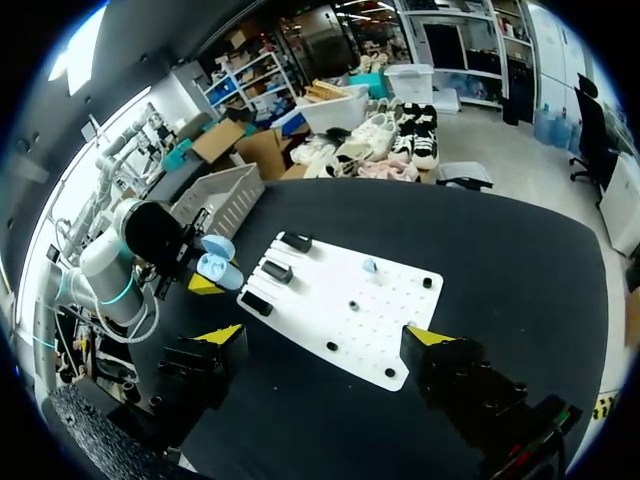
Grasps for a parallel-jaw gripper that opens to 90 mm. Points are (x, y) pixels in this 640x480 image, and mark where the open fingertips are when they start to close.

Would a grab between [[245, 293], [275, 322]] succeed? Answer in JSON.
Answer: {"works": true}

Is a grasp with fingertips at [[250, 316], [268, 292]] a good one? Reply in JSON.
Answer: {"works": true}

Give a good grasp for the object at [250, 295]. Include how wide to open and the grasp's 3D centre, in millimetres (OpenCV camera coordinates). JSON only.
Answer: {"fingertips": [[253, 316], [266, 294]], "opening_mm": 42, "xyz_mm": [-103, 87, 319]}

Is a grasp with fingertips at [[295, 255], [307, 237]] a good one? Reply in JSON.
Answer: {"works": true}

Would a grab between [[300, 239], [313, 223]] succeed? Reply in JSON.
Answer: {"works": false, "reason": "finger_hits_object"}

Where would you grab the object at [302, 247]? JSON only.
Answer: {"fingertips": [[291, 261], [310, 231]]}

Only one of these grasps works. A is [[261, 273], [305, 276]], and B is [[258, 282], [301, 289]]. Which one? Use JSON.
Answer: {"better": "A", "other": "slips"}

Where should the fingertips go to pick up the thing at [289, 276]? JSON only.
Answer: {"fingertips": [[275, 286], [288, 265]]}

